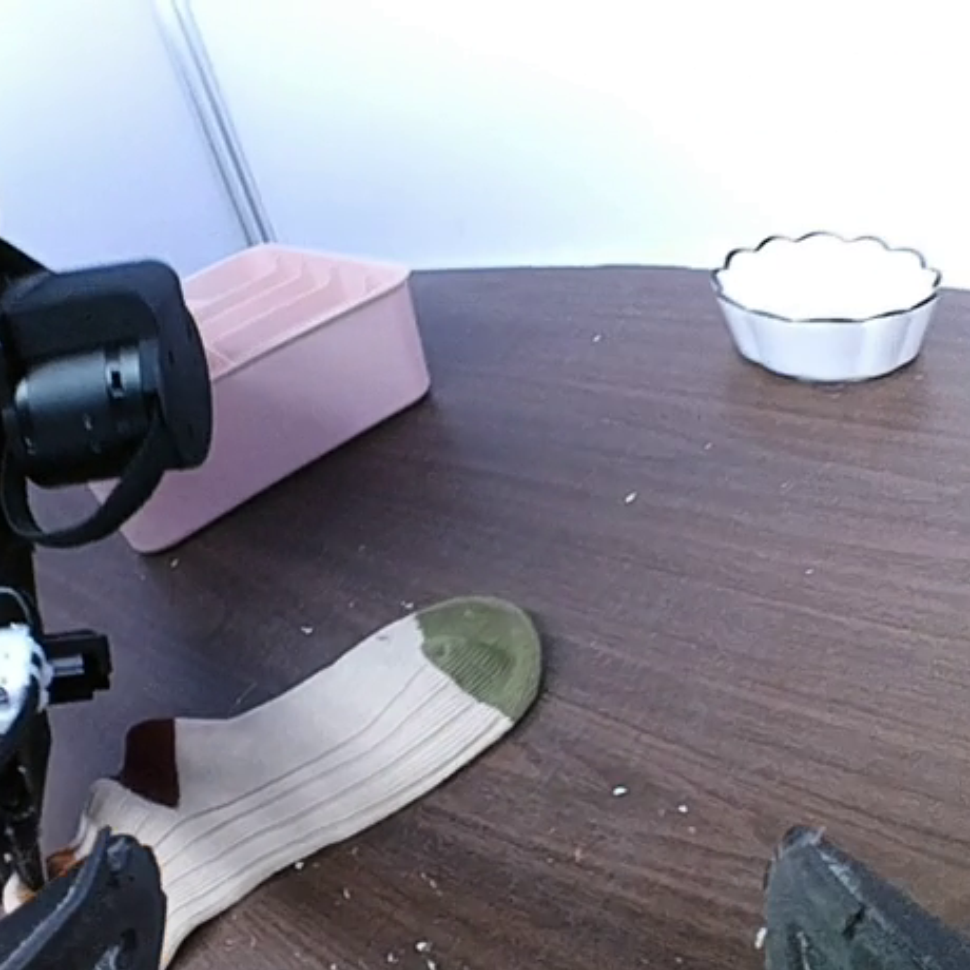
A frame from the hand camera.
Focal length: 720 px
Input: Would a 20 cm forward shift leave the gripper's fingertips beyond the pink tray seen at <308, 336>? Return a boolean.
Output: false
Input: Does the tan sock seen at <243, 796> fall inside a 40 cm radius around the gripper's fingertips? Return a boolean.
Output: true
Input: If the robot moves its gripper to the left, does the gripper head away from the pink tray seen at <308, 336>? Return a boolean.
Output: false
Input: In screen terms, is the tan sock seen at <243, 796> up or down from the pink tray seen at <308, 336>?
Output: down
